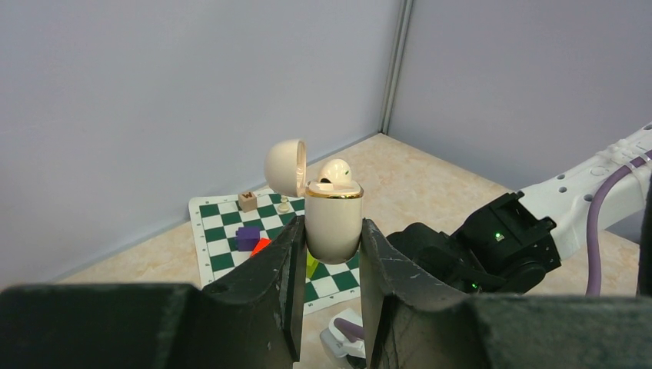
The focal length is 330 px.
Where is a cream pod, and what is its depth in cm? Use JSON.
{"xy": [334, 192], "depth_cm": 11.8}
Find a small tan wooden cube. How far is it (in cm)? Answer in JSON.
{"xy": [247, 201], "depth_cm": 68.6}
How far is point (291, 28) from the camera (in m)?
0.685
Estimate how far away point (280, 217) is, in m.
0.690
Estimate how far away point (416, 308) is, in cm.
4.4
